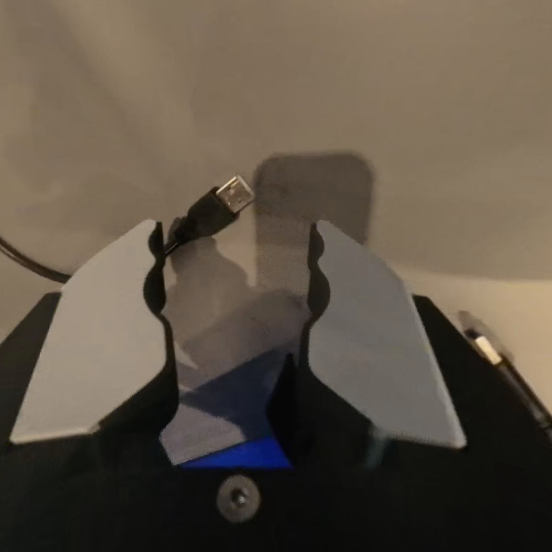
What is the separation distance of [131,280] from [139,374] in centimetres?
3.1

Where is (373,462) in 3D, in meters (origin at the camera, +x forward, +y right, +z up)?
(0.071, 0.017, -0.034)

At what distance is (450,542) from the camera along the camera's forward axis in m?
0.051

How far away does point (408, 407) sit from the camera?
7.1cm

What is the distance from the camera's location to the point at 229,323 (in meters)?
0.200

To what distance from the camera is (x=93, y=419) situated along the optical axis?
0.203ft

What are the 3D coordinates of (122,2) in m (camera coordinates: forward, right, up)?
(0.118, -0.056, 0.100)

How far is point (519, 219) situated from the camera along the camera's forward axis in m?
0.147

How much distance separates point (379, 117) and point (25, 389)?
13.4 cm

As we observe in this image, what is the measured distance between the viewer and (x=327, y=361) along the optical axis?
0.254ft

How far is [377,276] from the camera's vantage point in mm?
103

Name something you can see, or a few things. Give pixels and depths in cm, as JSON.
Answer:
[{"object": "white table", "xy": [409, 52], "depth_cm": 11.9}]

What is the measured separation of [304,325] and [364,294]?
0.098 m

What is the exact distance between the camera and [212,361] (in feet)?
0.721

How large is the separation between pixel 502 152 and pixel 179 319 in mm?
167
